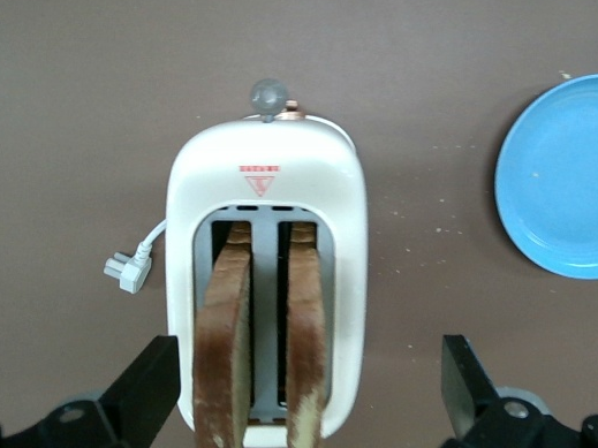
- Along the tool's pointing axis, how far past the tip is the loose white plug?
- 24 centimeters
